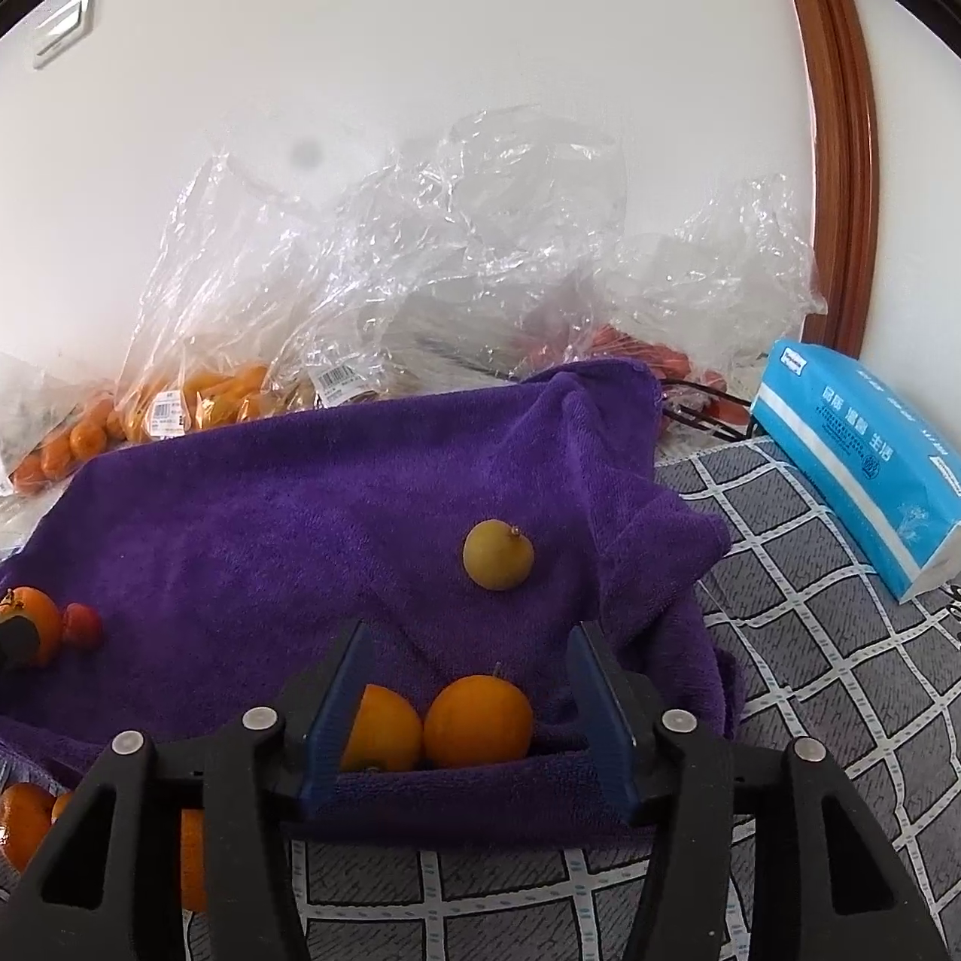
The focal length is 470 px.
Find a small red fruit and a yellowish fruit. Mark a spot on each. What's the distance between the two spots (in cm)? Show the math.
Small red fruit: pixel (82, 623), depth ~ 15.7 cm
Yellowish fruit: pixel (496, 555), depth ~ 17.4 cm
Difference across the image ~ 19.6 cm
Depth difference = 17.4 - 15.7 = 1.7 cm
Total distance = sqrt(difference across the image**2 + depth difference**2) = sqrt(19.6**2 + 1.7**2) = 19.7 cm
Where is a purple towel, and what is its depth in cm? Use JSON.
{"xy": [224, 551], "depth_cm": 21.4}
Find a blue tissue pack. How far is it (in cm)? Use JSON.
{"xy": [856, 473], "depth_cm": 16.9}
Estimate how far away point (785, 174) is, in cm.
29.2
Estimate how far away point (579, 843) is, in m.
0.104
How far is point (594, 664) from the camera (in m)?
0.090
